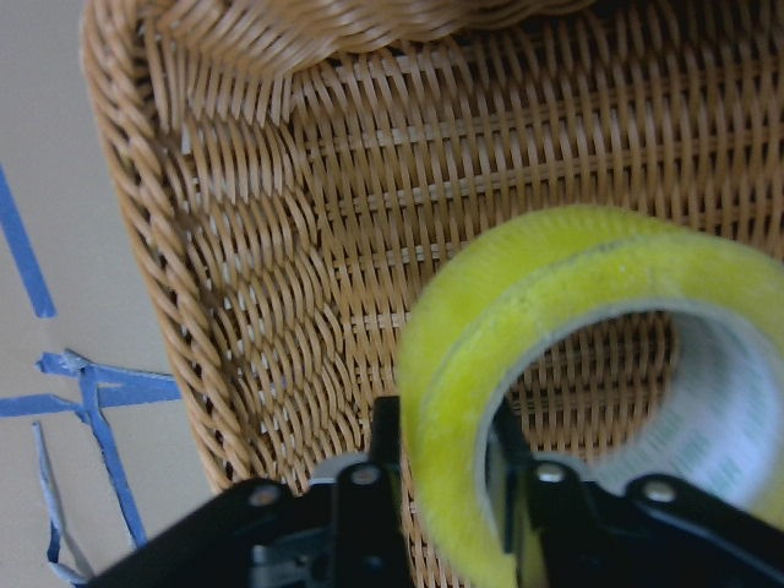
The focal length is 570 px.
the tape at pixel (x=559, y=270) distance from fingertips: 2.2 inches
